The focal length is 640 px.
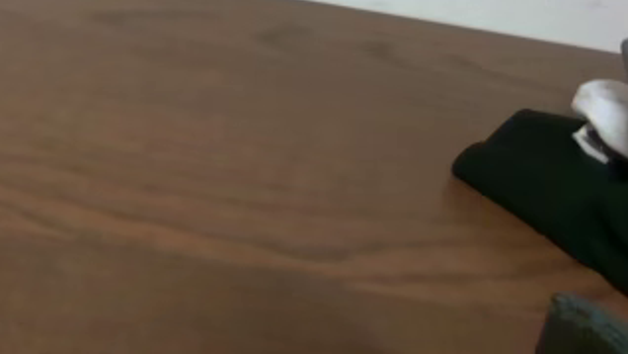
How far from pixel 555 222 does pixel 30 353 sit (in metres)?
0.294

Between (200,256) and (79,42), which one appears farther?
(79,42)

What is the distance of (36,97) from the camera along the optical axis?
396 millimetres

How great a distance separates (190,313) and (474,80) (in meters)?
0.341

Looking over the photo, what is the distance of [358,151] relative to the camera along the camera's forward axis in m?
0.429

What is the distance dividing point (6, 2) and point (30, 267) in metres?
0.285

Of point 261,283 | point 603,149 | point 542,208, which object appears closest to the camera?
point 261,283

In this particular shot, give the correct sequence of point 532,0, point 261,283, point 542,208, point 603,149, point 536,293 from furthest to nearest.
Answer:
point 532,0
point 603,149
point 542,208
point 536,293
point 261,283

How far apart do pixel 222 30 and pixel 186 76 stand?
8.4 cm

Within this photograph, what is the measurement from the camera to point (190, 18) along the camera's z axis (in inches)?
20.65

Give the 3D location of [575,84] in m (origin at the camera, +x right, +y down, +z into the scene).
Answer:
(0.220, -0.081, 0.575)

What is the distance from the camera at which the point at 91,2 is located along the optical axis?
511 millimetres

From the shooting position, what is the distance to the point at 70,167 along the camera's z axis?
35.4 centimetres

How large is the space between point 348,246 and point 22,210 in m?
0.174

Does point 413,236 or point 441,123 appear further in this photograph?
point 441,123

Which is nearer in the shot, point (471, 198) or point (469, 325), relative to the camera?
point (469, 325)

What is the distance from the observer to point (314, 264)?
0.343 m

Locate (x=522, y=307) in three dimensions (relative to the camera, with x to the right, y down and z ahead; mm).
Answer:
(104, 65, 353)

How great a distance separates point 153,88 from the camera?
0.433 m

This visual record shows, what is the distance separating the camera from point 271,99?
45.5 cm

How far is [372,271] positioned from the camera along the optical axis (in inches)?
13.68

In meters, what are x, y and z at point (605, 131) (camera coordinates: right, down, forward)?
(0.189, -0.032, 0.449)

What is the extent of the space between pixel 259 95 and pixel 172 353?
221 millimetres
